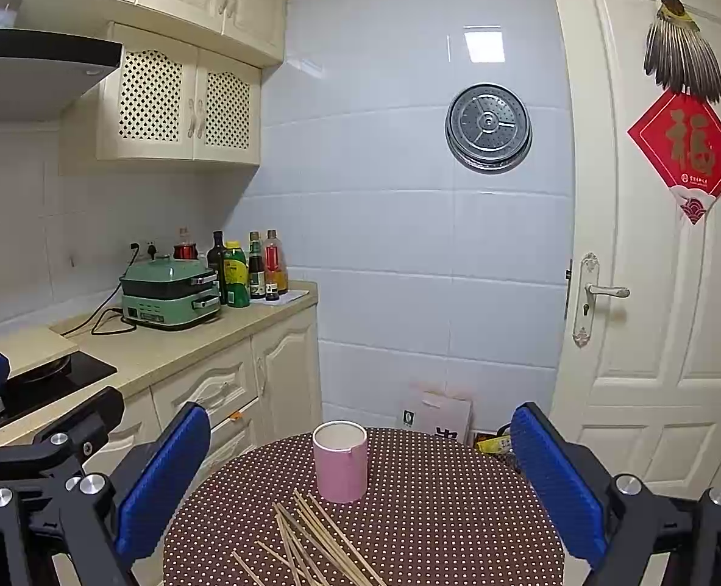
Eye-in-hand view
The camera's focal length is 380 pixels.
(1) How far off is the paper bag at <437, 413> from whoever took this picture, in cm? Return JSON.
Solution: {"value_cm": 119.2}
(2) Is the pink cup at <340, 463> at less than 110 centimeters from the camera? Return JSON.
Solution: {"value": true}
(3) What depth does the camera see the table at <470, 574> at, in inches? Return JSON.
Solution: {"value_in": 14.2}
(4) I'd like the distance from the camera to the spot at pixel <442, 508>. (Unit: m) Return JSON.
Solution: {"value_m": 0.489}
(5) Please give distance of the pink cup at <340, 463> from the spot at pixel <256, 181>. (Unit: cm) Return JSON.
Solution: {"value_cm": 126.8}
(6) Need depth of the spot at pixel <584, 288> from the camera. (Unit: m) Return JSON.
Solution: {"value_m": 0.866}
